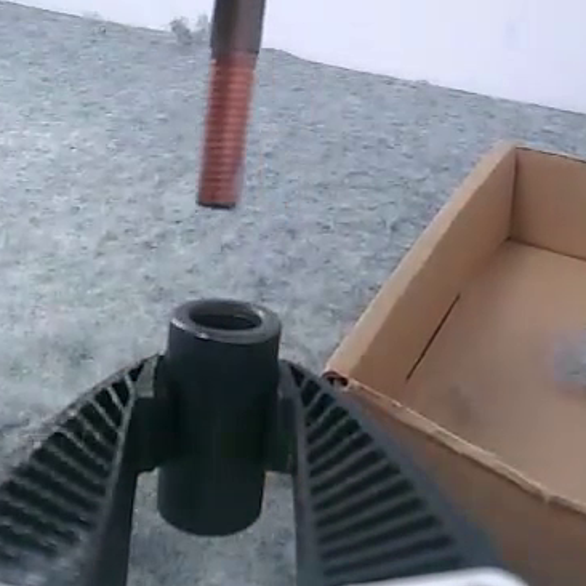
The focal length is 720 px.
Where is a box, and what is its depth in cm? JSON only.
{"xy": [439, 322], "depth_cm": 23.1}
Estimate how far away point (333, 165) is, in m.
0.334
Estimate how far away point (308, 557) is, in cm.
8.0
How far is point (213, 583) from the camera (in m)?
0.168
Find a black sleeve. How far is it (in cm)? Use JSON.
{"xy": [220, 405], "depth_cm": 11.0}
